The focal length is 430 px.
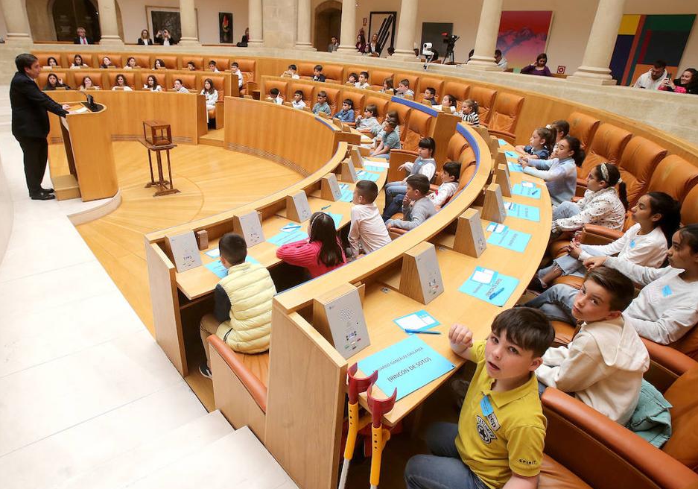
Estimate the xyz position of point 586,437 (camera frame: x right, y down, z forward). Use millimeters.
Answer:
(811, 661, 1572)

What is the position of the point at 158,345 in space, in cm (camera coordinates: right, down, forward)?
(-130, 68, 282)

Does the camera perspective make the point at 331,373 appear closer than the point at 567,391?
Yes

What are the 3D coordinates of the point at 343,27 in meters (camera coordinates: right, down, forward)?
(-0.18, -5.48, 10.56)

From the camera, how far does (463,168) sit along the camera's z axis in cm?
433

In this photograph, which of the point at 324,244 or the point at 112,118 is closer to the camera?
the point at 324,244

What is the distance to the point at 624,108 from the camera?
612 cm

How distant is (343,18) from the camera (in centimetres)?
1044

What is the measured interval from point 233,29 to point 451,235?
619 inches

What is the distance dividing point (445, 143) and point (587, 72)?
9.36 feet

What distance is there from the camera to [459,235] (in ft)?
8.55

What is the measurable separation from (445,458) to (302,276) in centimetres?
160

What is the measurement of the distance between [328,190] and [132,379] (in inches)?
82.0

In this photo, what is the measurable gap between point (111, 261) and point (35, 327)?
1.31 m

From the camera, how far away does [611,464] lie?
5.03 feet

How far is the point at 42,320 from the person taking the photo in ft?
9.27

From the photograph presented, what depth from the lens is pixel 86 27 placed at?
13.2 meters

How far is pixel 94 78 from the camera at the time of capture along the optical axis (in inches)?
336

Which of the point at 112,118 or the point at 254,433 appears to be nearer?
the point at 254,433

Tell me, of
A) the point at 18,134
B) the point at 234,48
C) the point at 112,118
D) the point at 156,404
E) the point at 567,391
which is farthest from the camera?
the point at 234,48

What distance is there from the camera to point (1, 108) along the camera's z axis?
7724mm

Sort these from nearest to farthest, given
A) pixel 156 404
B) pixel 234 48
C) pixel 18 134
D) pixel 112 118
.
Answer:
pixel 156 404 → pixel 18 134 → pixel 112 118 → pixel 234 48

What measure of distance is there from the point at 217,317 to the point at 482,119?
6112 millimetres
